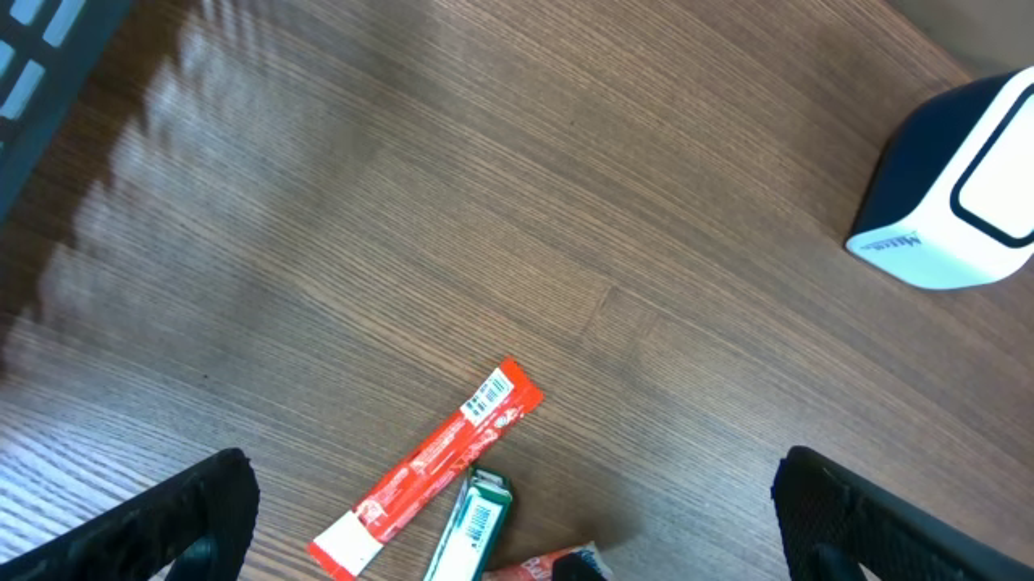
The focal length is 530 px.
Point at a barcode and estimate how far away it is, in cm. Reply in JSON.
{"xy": [496, 386], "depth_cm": 31.1}
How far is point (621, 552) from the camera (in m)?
0.337
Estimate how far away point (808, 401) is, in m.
0.366
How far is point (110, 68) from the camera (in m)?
0.272
